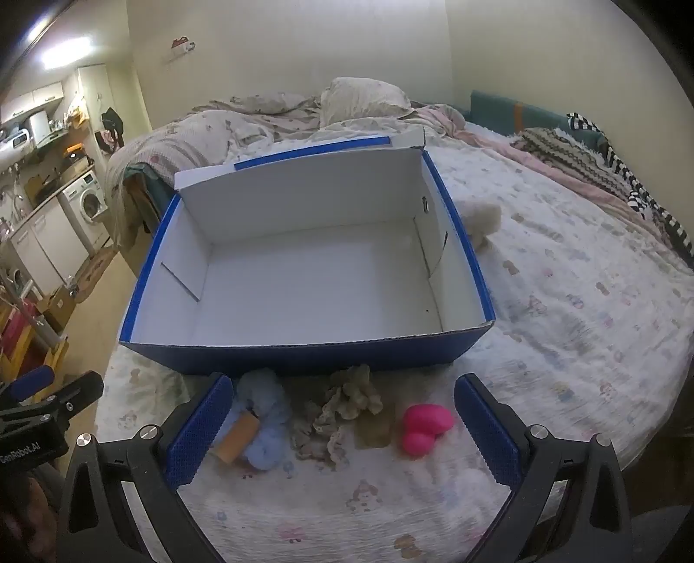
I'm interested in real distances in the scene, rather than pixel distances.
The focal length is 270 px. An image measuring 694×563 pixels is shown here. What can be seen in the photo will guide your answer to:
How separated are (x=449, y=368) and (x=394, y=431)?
9.0 cm

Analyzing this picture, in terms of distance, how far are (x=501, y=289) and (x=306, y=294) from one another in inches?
10.37

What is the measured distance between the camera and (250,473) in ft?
0.67

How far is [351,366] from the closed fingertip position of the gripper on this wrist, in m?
0.11

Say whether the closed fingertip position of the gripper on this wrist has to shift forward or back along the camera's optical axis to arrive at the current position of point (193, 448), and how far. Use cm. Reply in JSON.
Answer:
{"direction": "back", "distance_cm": 6.1}

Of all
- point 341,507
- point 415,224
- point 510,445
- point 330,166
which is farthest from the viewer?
point 415,224

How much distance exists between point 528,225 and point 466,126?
3.356 feet

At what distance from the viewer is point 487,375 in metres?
0.24

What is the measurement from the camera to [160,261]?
0.26 meters

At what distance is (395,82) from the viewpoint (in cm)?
127.8

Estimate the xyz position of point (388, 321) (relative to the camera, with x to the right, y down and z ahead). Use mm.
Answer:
(50, 24, 306)

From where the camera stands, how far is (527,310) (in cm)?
29.1

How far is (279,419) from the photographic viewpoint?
22.0cm

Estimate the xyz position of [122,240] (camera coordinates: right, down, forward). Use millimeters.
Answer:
(-690, -186, 597)

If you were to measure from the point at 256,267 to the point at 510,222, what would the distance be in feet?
1.50

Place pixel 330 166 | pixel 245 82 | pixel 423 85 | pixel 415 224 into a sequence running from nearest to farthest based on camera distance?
pixel 330 166, pixel 415 224, pixel 245 82, pixel 423 85

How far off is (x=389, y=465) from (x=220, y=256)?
37.1cm

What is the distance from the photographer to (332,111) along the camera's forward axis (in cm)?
100.9

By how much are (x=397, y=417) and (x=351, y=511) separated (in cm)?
10.1

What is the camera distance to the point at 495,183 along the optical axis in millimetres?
563

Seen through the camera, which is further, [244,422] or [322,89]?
[322,89]

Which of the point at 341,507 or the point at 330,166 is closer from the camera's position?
the point at 341,507

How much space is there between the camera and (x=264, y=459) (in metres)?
0.20

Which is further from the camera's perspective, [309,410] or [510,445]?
[309,410]

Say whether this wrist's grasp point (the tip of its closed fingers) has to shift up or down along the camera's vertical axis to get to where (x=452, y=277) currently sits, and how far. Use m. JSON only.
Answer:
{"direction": "up", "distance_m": 0.059}

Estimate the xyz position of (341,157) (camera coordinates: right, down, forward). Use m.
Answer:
(-0.005, -0.171, 0.289)

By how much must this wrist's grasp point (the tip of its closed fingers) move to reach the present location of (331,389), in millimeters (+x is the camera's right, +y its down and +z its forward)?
(-14, 45, 106)
